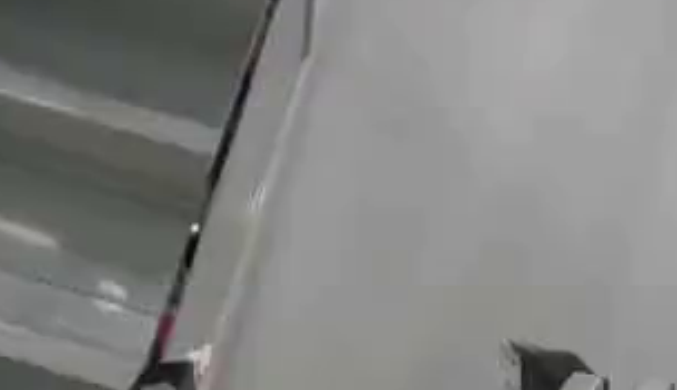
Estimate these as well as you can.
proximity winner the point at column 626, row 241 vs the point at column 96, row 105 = point at column 96, row 105
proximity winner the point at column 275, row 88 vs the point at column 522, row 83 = point at column 275, row 88
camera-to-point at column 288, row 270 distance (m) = 1.5
